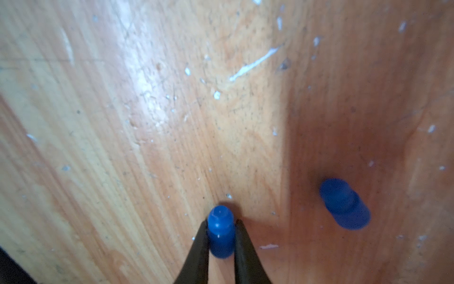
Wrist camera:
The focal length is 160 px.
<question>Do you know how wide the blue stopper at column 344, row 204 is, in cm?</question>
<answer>Approx. 1.5 centimetres</answer>
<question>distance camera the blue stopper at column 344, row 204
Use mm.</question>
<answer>Approx. 74 millimetres</answer>
